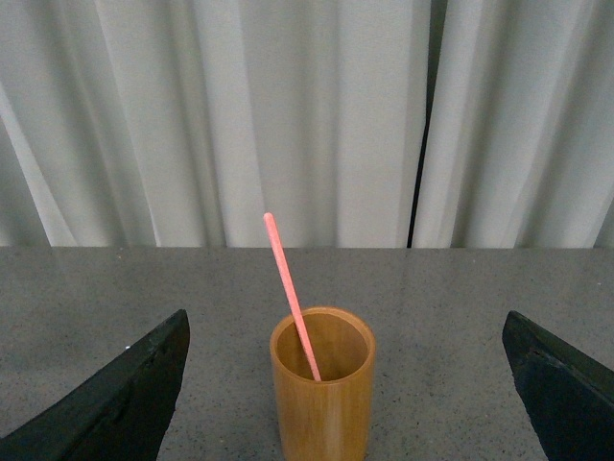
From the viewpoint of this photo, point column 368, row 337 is 30 cm away.
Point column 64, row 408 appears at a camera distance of 7 cm.
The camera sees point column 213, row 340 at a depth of 48 cm.
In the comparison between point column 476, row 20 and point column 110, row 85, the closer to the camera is point column 476, row 20.
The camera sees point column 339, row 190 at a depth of 62 cm.
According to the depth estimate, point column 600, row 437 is 7 cm from the camera.
